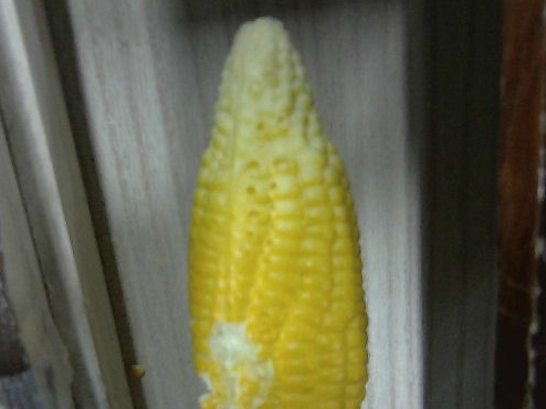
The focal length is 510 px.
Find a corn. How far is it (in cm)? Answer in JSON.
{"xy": [282, 302], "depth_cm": 11.6}
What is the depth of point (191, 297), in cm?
12.7
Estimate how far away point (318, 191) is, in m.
0.11
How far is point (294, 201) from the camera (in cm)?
11.2
